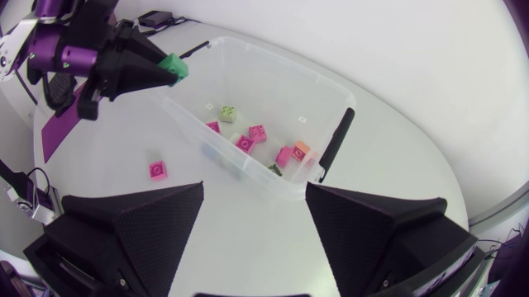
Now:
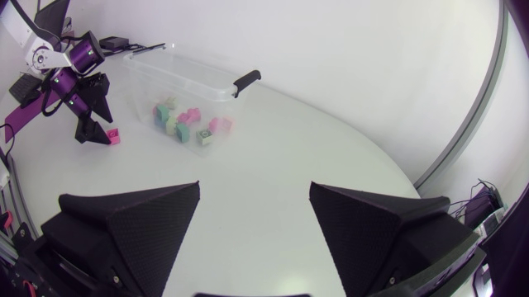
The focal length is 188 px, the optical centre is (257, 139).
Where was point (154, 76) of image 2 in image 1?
[194, 130]
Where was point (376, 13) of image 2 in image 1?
out of view
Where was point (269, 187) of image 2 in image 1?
hidden
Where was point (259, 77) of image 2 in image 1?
[352, 121]
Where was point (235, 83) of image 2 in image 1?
[322, 164]
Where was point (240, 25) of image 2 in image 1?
out of view
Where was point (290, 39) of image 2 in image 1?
[378, 24]
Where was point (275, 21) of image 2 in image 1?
out of view
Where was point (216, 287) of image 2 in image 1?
out of view
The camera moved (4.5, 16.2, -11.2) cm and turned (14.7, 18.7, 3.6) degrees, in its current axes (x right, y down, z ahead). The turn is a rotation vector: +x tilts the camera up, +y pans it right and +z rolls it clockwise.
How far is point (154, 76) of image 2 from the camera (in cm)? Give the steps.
In image 1: (194, 130)
Lens distortion: too large to triangulate
Depth by eye ≈ 29.1 cm
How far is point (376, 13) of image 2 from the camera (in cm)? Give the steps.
In image 1: out of view, so can't triangulate
Depth by eye ≈ 46.1 cm
